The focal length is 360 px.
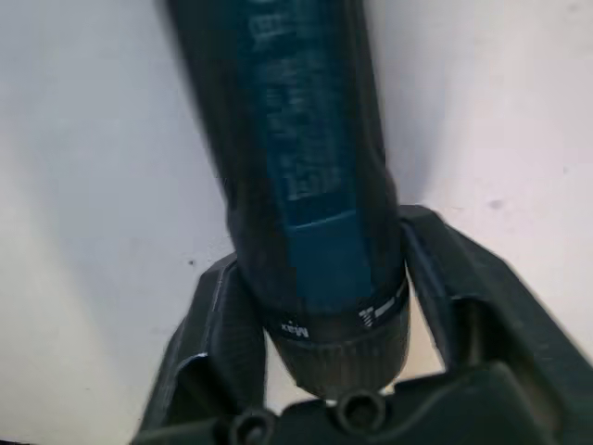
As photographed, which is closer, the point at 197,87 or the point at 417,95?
the point at 197,87

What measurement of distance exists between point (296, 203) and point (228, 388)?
0.117 feet

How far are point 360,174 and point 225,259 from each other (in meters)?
0.039

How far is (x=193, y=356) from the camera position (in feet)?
0.203

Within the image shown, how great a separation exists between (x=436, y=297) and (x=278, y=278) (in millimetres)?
30

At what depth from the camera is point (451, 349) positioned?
0.065 m

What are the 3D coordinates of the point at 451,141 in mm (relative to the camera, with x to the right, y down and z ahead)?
(39, -20, 92)

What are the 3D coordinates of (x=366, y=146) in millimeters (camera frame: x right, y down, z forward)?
(12, -13, 65)

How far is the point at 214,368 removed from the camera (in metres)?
0.063

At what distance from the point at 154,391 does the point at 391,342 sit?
52 mm

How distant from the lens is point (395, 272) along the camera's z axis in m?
0.077

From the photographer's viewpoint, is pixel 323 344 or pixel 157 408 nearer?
pixel 157 408

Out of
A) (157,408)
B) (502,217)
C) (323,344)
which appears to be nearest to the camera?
(157,408)

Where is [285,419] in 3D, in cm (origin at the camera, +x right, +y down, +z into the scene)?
(-0.2, 3.2, 5.7)

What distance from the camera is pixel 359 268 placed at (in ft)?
0.232

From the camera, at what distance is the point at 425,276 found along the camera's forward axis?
0.228 feet

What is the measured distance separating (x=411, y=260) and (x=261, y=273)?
0.104 feet

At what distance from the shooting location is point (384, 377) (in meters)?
0.090

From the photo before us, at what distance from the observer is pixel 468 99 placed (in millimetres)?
86

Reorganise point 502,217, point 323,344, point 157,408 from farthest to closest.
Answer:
point 502,217 → point 323,344 → point 157,408

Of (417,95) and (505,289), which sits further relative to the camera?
(417,95)

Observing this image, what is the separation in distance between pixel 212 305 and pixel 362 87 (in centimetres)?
5.0

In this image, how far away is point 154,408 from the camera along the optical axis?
58 millimetres
